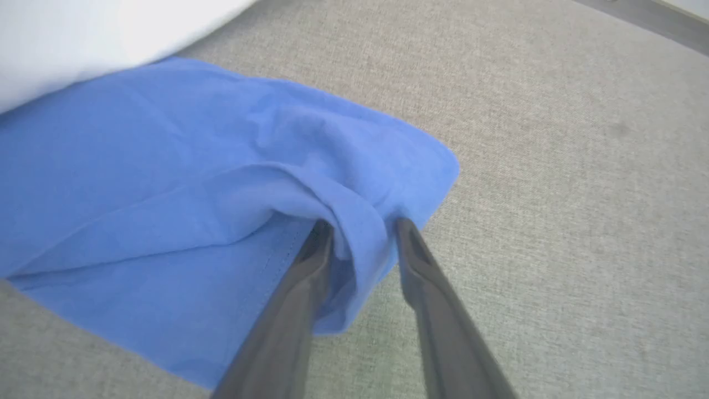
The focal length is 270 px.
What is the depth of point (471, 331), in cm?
6.5
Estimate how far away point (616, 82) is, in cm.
18.5
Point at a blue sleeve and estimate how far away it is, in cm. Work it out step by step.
Position in the image: (194, 166)
Edges: (127, 348), (262, 78)
Size in the image = √((262 − 127)² + (348 − 78)²) = 302 px
Physical size ≈ 13.3 cm
Distance = focal length × physical size / size in the image = 270 × 13.3 / 302 = 11.9 cm
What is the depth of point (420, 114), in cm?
14.9
